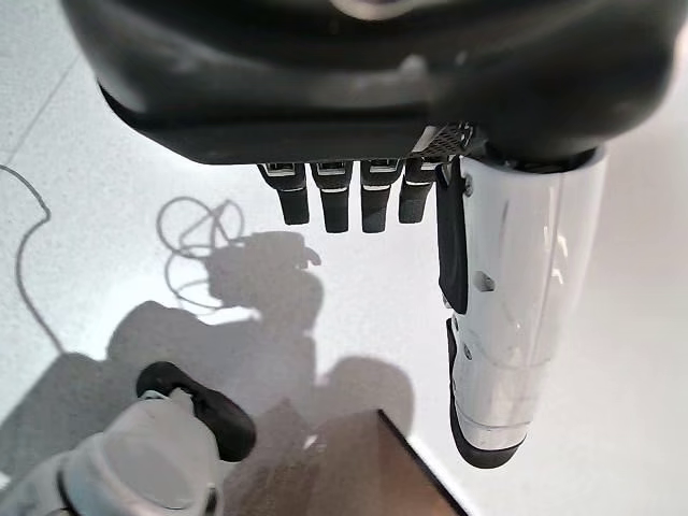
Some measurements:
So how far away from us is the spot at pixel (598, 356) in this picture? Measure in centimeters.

That's 71.7 cm.

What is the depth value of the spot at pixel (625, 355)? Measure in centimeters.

74.4 cm from the camera.

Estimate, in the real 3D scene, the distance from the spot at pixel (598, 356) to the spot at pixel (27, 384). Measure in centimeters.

They're about 94.9 cm apart.

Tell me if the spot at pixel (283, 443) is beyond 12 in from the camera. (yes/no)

Yes.

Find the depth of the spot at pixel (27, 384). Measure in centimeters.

40.9 cm or so.

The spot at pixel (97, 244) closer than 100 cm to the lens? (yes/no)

Yes.

